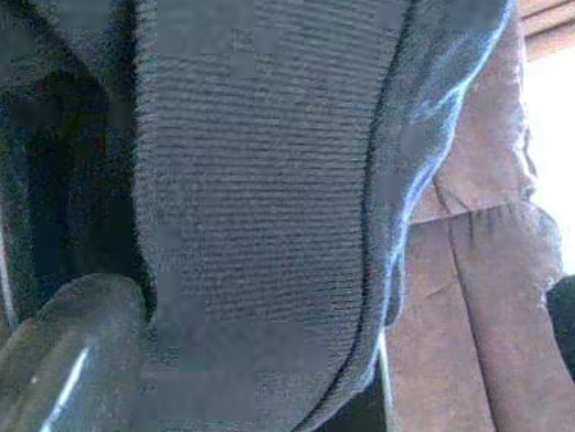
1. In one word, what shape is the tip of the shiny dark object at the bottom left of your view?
Rounded
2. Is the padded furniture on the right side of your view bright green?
No, the padded furniture on the right is brown.
3. Say the depth of point 350,25. [cm] Leave out the unit.
9.6
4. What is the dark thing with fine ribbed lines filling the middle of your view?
Ribbed dark fabric
